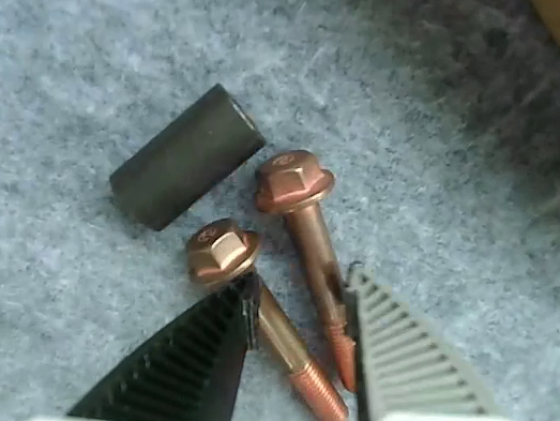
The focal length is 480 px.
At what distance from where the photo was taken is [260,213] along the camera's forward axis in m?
0.13

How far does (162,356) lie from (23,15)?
0.08 m

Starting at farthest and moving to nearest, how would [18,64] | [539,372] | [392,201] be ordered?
[539,372]
[392,201]
[18,64]

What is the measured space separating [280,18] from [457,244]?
0.08m

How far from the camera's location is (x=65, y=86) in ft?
0.37

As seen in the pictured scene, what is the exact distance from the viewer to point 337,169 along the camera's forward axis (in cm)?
12.9

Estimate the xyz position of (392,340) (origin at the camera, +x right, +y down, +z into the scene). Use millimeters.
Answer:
(22, 25, 94)

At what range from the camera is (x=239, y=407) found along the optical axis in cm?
14.6

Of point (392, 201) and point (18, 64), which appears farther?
point (392, 201)

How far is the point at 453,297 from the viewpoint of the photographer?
146 mm

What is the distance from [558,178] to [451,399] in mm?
89

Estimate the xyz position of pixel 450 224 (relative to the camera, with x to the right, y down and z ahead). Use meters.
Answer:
(0.048, 0.004, 0.138)

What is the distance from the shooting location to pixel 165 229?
12.7cm

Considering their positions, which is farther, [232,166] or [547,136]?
[547,136]

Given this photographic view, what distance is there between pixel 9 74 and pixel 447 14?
0.10 m

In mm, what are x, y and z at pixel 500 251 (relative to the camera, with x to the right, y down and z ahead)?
(65, 12, 143)

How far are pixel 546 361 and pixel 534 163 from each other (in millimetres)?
67

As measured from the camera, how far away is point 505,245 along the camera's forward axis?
14.3 cm

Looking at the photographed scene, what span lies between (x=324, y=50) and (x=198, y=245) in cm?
5.8

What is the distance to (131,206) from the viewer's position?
0.357 ft

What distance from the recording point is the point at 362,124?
4.96 inches

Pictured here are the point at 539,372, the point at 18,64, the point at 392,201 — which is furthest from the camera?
the point at 539,372
